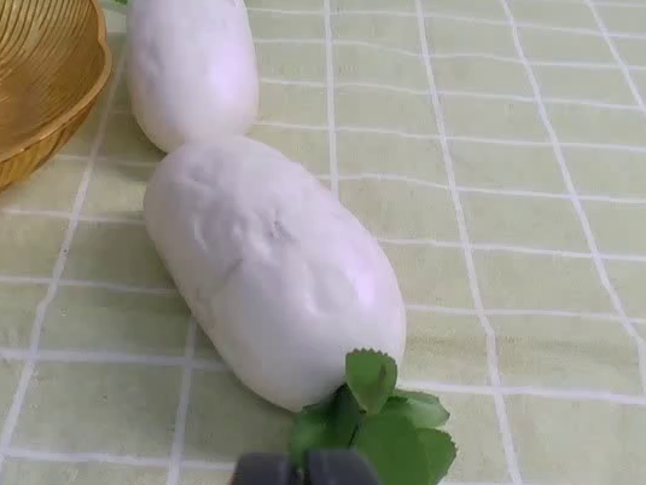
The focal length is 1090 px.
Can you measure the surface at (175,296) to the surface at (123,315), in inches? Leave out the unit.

0.8

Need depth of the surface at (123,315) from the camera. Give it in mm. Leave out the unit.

356

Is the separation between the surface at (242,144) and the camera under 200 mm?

no

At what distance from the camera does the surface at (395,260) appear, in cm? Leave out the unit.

39.7

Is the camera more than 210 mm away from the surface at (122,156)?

yes

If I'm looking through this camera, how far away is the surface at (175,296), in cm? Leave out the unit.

36.6

